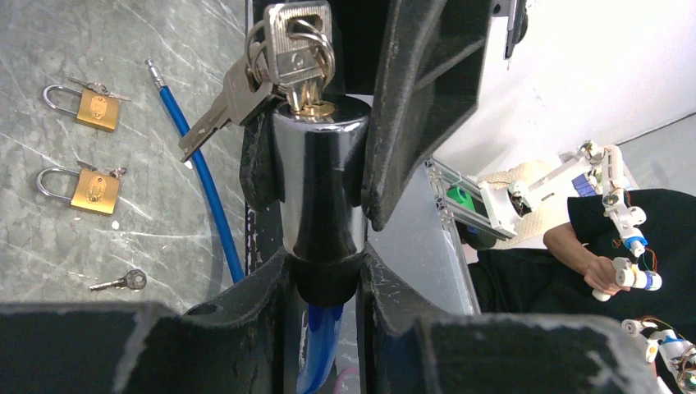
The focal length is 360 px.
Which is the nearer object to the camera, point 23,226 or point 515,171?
point 23,226

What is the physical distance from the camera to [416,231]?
0.719 m

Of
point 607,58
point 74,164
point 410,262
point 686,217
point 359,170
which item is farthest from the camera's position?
point 607,58

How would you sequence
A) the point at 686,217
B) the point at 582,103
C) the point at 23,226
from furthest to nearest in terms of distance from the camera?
the point at 582,103 > the point at 686,217 > the point at 23,226

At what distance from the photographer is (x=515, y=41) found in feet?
2.248

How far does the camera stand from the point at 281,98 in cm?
9.4

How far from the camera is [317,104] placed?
0.304 ft

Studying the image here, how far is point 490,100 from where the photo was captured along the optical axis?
150.6 centimetres

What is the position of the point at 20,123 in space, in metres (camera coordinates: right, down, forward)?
(-0.278, -0.064, 0.298)

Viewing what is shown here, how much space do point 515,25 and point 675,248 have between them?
728mm

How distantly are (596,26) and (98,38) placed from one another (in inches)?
57.86

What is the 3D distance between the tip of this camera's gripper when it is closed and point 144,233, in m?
0.264

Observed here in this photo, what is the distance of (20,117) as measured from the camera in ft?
0.987

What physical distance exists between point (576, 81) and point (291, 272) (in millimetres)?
1779

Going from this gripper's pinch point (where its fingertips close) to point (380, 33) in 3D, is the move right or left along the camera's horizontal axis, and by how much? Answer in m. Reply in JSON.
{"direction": "right", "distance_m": 0.019}

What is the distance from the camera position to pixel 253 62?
0.304ft

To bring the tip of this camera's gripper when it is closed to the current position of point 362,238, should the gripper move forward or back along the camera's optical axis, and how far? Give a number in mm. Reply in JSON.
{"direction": "back", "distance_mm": 41}

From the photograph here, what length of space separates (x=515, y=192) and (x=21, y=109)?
1.051 m

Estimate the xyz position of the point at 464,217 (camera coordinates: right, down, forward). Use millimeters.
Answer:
(300, 46, 907)

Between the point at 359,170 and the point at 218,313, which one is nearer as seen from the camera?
the point at 218,313

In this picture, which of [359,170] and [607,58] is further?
[607,58]

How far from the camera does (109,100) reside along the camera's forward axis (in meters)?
0.352

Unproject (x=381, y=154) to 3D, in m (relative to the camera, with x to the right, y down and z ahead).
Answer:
(0.008, -0.011, 0.084)

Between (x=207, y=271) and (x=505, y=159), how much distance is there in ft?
6.707

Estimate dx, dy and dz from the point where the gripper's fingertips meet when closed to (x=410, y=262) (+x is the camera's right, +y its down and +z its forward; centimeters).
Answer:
(12.4, 9.9, 50.6)

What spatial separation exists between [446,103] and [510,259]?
1.074m

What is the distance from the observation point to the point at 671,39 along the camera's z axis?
4.401ft
